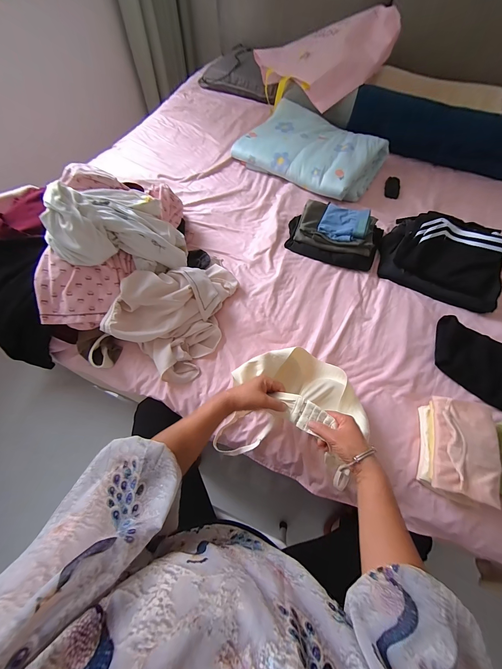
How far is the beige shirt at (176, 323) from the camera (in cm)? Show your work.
Endpoints: (221, 266), (163, 380)
Physical span ~ 32.2 cm
Span in pixels = sqrt((221 - 163)**2 + (380 - 266)**2) = 128 px
Focal length ~ 250 px
Distance = focal length * physical span / span in pixels = 250 * 32.2 / 128 = 62.9 cm
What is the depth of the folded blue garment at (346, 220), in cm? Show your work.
Endpoints: (318, 224), (369, 224)
Physical span ~ 16.1 cm
Span in pixels = 369 - 318 = 51 px
Distance = focal length * physical span / span in pixels = 250 * 16.1 / 51 = 78.9 cm
